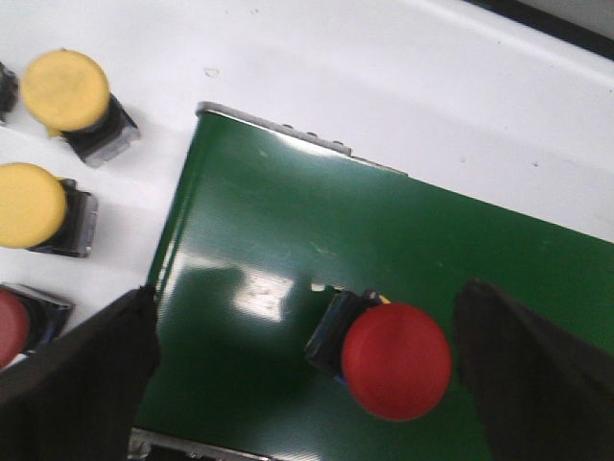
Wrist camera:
**Question:** To switch this shot from landscape to portrait, suppose you rotate it a quarter turn to the right, clockwise. Would the yellow button at pixel (33, 197) then sit below or above the red button at pixel (395, 357)? Answer in JSON.
**Answer:** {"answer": "above"}

**Question:** If the yellow button at pixel (33, 197) and the red button at pixel (395, 357) swapped places, which way would the red button at pixel (395, 357) have to move across the image, left or right? Answer in JSON.
**Answer:** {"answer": "left"}

**Question:** In a NumPy image array indexed as img[row, col] with row 0 at the top, is the row index of the yellow button at pixel (33, 197) larger than that of the red button at pixel (395, 357)? Answer in JSON.
**Answer:** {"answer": "no"}

